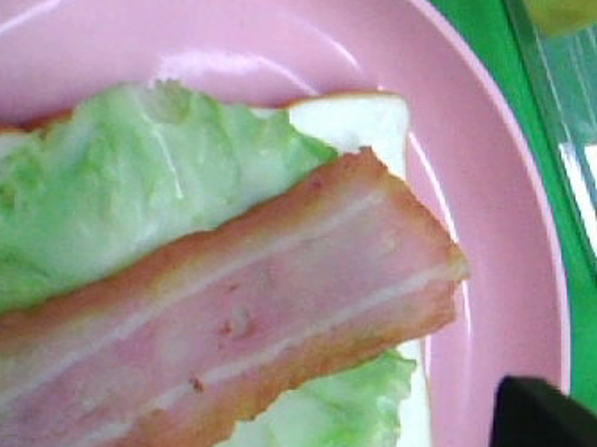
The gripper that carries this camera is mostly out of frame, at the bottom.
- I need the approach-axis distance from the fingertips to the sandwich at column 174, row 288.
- 7 centimetres forward.
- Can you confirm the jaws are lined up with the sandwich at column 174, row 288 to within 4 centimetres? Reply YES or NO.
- YES
